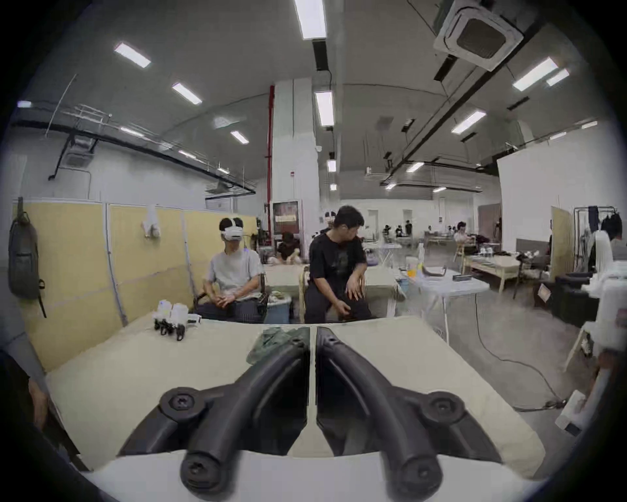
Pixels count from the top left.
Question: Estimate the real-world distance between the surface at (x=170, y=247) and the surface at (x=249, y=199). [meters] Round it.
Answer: 9.1 meters

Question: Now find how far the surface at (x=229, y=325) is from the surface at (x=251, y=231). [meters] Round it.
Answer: 2.6 meters

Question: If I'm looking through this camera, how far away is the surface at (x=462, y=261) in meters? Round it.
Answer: 3.4 meters

